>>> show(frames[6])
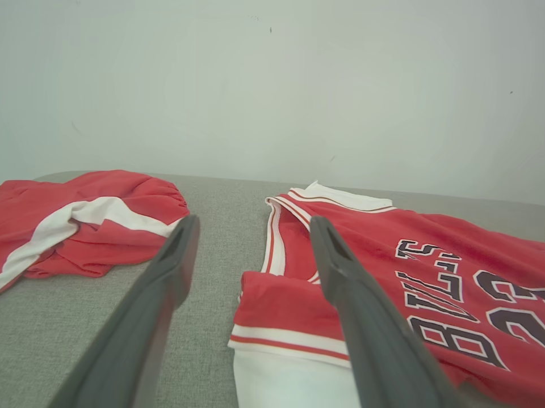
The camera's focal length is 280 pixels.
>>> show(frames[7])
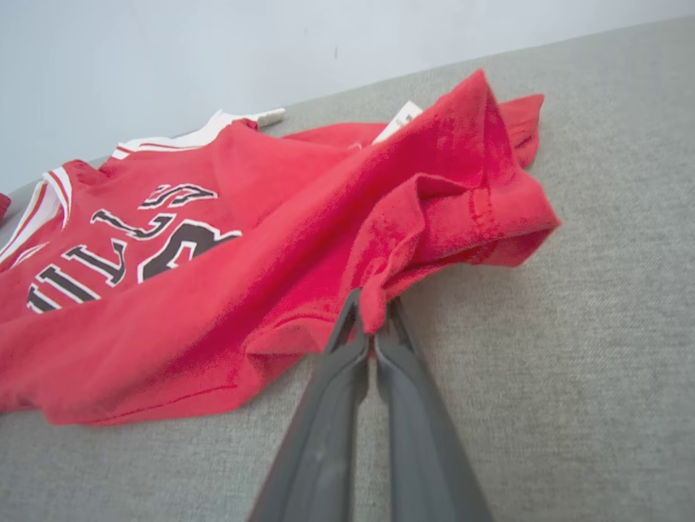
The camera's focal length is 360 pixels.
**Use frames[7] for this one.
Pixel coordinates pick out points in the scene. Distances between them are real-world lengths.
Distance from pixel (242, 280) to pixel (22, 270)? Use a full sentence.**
The actual distance between pixel (22, 270) and pixel (242, 280) is close to 19.9 centimeters.

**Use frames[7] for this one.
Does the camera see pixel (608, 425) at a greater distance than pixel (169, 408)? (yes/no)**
No

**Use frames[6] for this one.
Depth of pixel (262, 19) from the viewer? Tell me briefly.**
Along the camera's viewing axis, pixel (262, 19) is 53.0 centimeters out.

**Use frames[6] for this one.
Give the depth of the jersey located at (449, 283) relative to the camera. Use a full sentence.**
The z-distance from the camera to the jersey located at (449, 283) is 27.8 centimeters.

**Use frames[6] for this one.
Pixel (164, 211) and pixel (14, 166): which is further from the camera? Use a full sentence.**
As for pixel (164, 211) and pixel (14, 166), the farther away is pixel (14, 166).

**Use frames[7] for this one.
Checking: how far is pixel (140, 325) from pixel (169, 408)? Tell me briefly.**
The straight-line distance between pixel (140, 325) and pixel (169, 408) is 3.7 centimeters.

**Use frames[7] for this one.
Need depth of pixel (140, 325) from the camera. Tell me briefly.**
The depth of pixel (140, 325) is 15.4 centimeters.

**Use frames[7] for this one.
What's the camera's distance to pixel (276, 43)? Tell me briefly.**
From the lens, pixel (276, 43) is about 53.6 centimeters away.

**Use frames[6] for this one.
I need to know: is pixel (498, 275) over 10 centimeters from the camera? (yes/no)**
Yes

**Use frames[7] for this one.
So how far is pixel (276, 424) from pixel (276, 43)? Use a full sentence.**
The actual distance between pixel (276, 424) and pixel (276, 43) is close to 55.1 centimeters.

